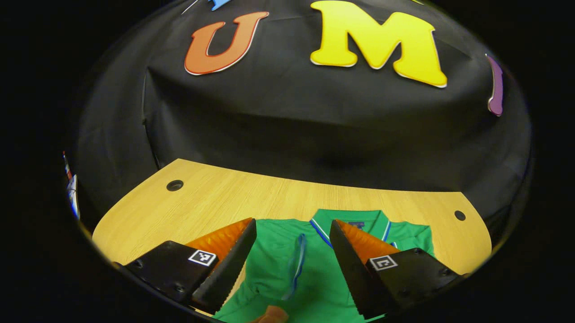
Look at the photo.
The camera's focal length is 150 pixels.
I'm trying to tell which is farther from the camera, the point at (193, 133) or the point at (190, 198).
It would be the point at (193, 133).
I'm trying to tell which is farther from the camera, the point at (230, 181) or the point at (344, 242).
It would be the point at (230, 181).
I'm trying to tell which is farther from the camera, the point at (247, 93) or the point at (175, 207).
It would be the point at (247, 93).
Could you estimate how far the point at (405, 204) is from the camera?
Around 27.3 centimeters.
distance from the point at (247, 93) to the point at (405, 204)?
Just about 54.8 centimeters.
